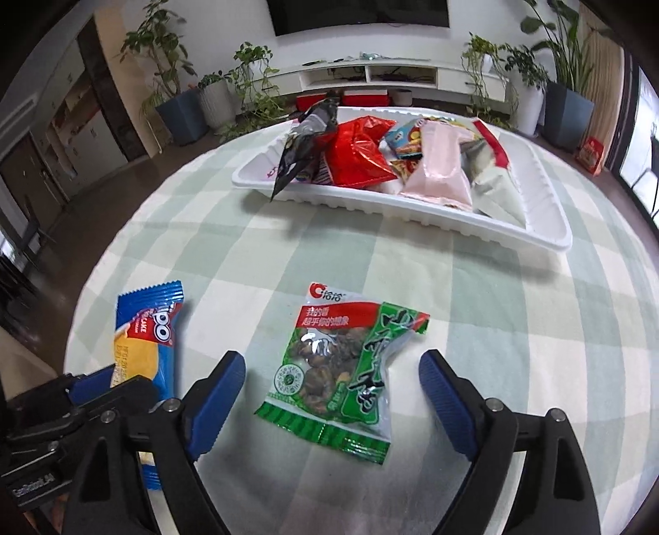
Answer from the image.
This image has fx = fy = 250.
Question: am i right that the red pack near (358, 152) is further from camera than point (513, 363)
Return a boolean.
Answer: True

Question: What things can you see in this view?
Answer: I can see snack packets, a white tray, a checked tablecloth, potted plants, a wall-mounted screen and black gripper jaws with blue pads.

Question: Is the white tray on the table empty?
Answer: No, the white tray is holding several snack packets.

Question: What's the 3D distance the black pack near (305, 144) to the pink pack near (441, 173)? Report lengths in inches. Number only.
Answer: 3.5

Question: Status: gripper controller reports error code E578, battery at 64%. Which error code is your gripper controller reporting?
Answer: The gripper controller is reporting error code E578.

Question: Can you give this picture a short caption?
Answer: Snack packets on a checked tablecloth

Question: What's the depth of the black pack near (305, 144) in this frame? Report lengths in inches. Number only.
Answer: 5.9

